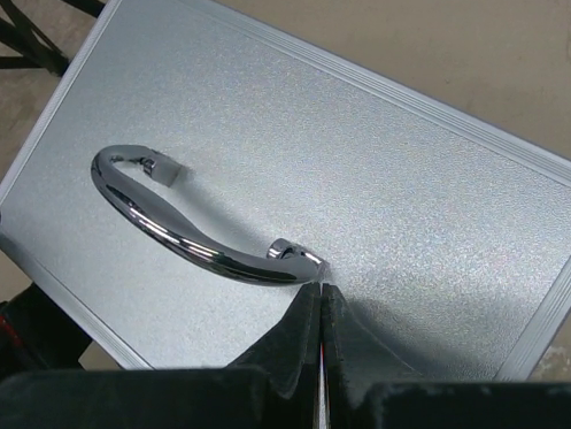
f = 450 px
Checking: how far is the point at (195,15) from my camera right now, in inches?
7.8 inches

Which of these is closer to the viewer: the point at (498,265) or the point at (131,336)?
the point at (498,265)

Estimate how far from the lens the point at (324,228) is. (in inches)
6.2 inches

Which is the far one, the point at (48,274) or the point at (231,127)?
the point at (48,274)

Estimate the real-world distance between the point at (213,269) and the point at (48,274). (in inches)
4.5 inches

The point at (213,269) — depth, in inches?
5.2 inches

